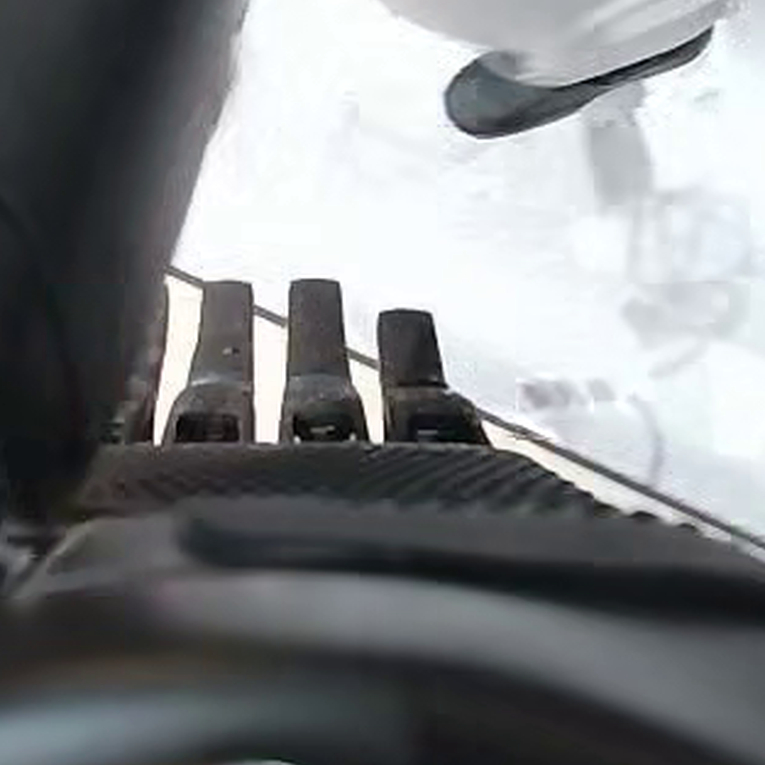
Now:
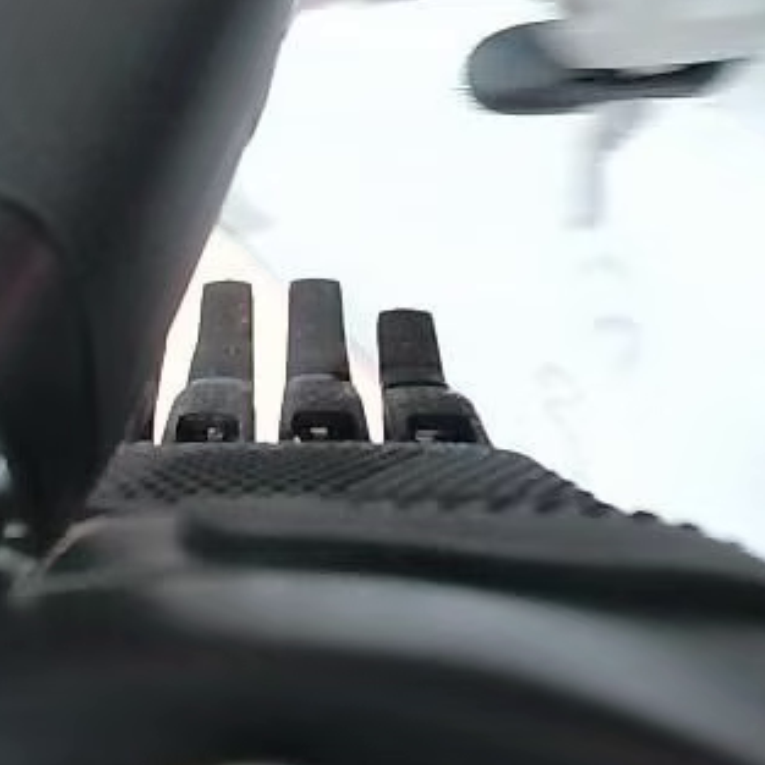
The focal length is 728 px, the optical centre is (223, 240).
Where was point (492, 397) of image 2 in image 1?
[617, 398]
